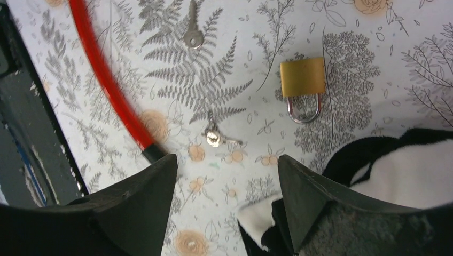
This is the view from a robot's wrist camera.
The lateral move that lines the hand up with the black-and-white cloth near <397, 169> is 5 inches right.
Measured from the fingertips, the key near <192, 37> is 5 inches away.
The depth of the black-and-white cloth near <397, 169> is 6 inches.
